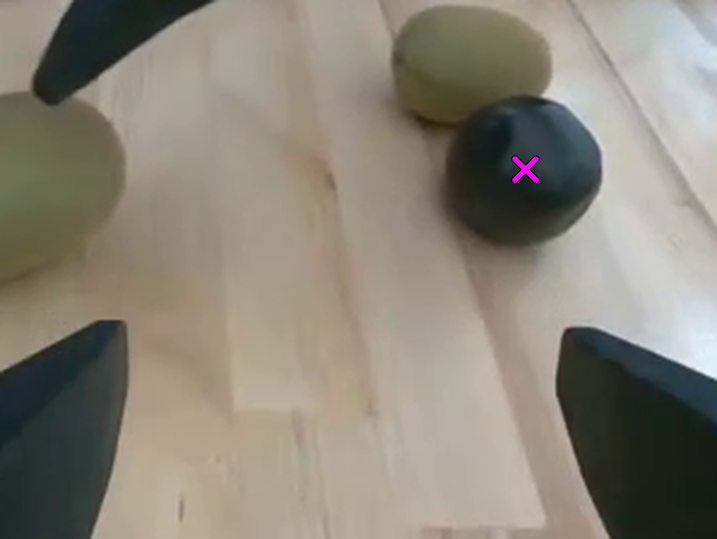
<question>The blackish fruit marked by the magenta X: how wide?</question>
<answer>5.7 cm</answer>
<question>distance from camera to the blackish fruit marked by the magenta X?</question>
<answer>28.0 cm</answer>
